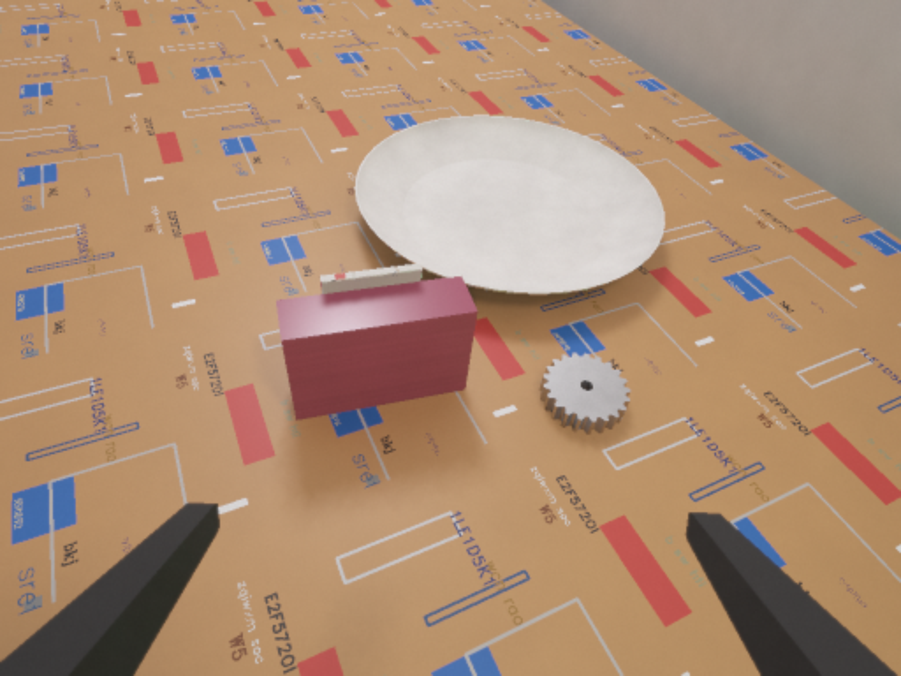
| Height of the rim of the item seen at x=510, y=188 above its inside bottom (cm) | 2.4 |
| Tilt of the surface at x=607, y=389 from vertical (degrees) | 90 |
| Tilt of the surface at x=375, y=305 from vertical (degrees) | 90 |
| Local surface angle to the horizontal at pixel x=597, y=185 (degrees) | 26 |
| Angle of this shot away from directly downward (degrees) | 43 |
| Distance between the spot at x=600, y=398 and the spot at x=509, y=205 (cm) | 22.1 |
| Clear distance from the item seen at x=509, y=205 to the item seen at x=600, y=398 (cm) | 4.5 |
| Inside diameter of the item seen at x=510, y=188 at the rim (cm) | 25.2 |
